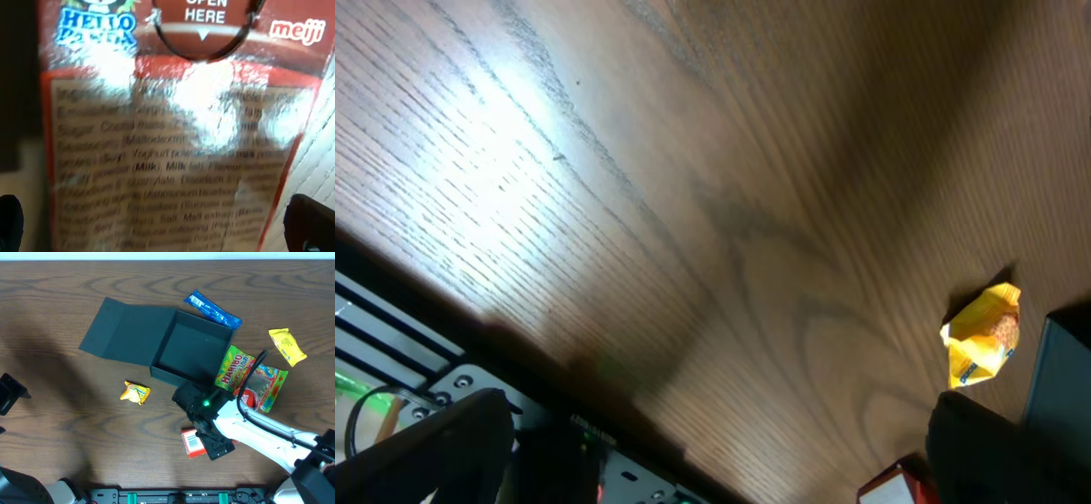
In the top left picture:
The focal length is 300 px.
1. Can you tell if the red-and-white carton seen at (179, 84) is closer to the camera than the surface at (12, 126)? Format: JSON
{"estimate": true}
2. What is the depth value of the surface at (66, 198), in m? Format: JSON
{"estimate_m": 0.057}
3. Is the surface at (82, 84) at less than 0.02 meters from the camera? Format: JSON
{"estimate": false}
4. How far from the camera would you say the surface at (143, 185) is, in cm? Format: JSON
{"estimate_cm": 6.1}
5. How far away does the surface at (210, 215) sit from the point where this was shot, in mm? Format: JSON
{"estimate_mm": 70}
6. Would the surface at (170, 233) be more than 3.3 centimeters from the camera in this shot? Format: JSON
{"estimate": true}
